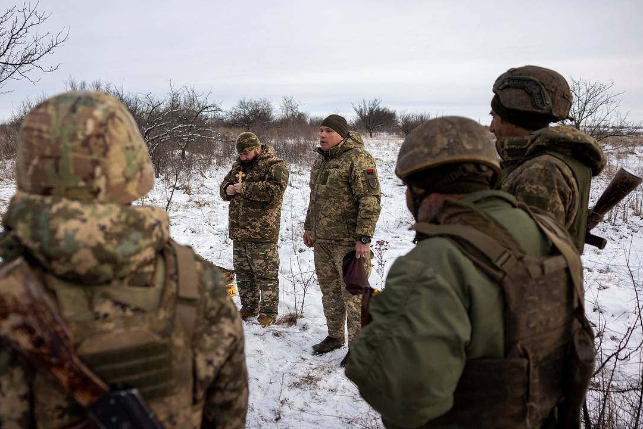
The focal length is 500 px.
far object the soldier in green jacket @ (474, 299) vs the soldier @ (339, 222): the soldier
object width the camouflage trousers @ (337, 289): 0.36 m
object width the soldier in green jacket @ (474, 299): 0.59 m
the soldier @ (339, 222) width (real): 0.46 m
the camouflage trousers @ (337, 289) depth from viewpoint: 3.38 m
